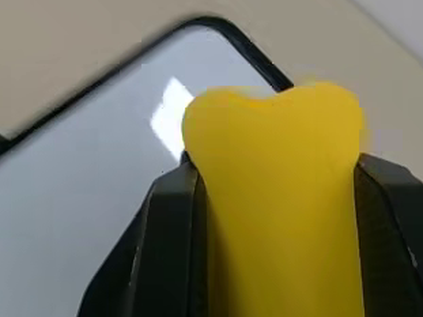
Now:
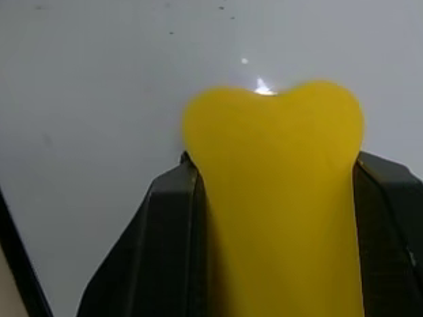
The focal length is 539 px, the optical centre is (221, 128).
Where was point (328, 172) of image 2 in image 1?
moved
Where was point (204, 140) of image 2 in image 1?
moved
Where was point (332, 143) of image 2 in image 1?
moved
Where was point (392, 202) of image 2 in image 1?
on the gripper
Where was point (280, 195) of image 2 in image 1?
moved
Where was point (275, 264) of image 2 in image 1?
moved
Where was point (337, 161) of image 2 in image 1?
moved
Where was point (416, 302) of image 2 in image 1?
on the gripper
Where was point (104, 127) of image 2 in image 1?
out of view
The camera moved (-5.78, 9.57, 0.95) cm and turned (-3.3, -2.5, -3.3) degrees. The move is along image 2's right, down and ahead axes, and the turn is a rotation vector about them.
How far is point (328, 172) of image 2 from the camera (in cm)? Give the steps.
Match in image 1: it moved, so can't triangulate
Depth ≈ 9.5 cm
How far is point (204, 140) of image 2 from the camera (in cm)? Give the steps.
Match in image 1: it moved, so can't triangulate
Depth ≈ 9.8 cm
